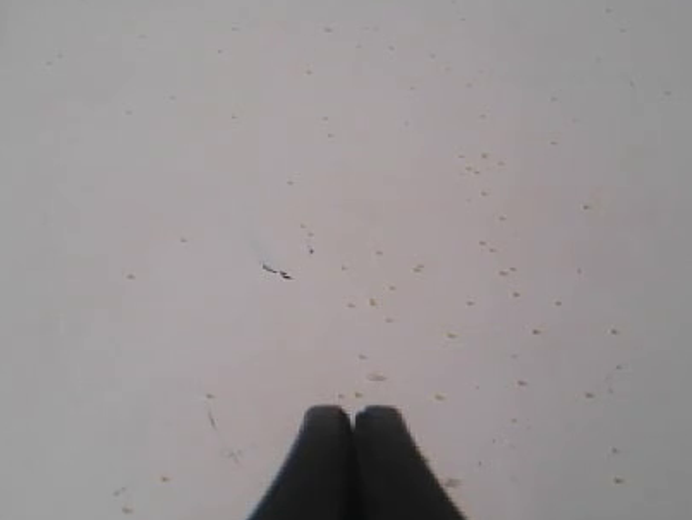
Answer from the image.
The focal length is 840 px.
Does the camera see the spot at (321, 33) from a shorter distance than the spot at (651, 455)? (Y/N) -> N
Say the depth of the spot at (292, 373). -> ~29.3 cm
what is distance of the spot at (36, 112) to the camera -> ~42.0 cm
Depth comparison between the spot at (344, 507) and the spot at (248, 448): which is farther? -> the spot at (248, 448)
